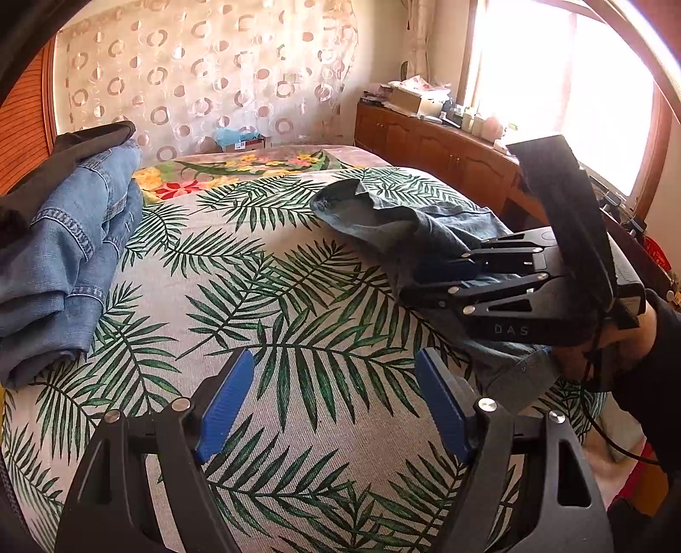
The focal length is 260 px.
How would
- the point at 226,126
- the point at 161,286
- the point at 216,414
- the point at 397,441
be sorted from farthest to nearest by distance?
the point at 226,126 → the point at 161,286 → the point at 397,441 → the point at 216,414

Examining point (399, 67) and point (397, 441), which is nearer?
point (397, 441)

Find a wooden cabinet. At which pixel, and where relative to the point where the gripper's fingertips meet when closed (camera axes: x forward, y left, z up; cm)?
[433, 149], offset (124.7, -61.6, 88.9)

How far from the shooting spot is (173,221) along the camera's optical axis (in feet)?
0.874

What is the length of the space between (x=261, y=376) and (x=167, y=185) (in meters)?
1.103

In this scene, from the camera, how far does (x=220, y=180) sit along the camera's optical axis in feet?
3.163

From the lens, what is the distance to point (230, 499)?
96 mm

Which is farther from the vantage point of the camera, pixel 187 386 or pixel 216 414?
pixel 187 386

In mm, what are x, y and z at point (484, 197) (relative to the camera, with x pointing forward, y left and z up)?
(1199, -815, 490)

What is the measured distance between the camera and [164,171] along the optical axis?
3.128 ft

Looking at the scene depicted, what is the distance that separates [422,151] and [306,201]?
1.512 meters

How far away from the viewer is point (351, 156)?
1.269 m

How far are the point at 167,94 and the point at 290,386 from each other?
2.041m

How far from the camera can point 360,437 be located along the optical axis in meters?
0.130

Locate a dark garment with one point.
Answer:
(76, 149)

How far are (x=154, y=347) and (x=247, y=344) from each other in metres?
0.072

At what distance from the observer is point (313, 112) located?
171.3 centimetres

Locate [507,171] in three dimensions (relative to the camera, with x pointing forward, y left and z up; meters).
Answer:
(1.020, -0.871, 0.587)

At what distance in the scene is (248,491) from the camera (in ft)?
0.331

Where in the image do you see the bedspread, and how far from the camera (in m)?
(297, 297), 0.202 m
